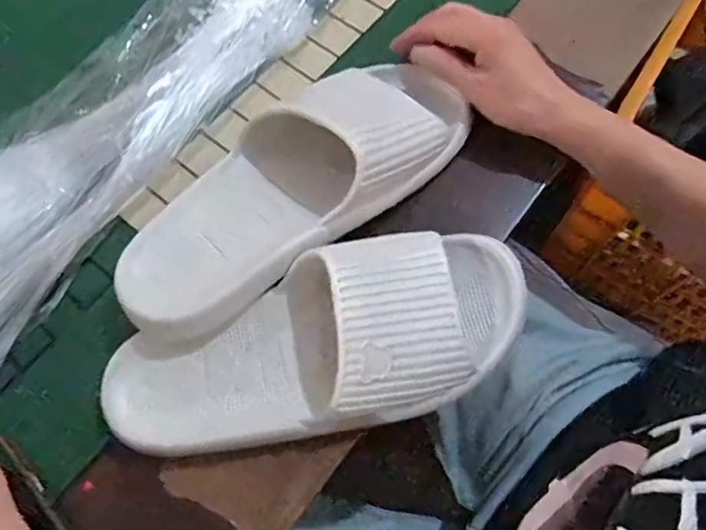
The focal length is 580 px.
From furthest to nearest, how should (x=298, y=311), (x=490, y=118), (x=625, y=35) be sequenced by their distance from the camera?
(x=625, y=35) > (x=490, y=118) > (x=298, y=311)

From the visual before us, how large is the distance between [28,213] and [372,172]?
0.868 ft

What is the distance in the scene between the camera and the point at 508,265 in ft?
1.282

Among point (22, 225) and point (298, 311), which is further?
point (22, 225)

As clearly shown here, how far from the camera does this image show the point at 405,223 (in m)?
0.496

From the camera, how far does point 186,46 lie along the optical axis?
0.467 metres

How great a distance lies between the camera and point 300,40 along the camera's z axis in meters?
0.485

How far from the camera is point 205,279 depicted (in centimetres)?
37.9

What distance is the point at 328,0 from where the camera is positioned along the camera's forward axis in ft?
1.627

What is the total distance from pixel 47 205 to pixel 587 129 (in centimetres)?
39.7

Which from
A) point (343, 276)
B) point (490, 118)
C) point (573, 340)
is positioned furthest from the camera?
point (573, 340)

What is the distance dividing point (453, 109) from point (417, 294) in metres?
0.160

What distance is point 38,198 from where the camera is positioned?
0.437 metres

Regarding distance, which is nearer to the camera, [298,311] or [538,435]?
[298,311]

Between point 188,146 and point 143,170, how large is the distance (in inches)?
1.55

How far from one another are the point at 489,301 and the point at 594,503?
13.2cm

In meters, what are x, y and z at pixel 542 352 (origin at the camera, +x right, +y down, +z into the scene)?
(0.155, 0.071, 0.476)

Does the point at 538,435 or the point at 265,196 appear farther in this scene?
the point at 538,435

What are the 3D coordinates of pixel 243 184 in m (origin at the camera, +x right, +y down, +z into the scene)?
(-0.077, -0.056, 0.409)

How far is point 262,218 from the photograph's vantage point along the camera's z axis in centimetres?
39.9

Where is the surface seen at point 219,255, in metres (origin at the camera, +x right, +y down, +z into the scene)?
(-0.088, -0.006, 0.386)

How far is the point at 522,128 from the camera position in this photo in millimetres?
426

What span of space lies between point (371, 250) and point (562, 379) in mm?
214
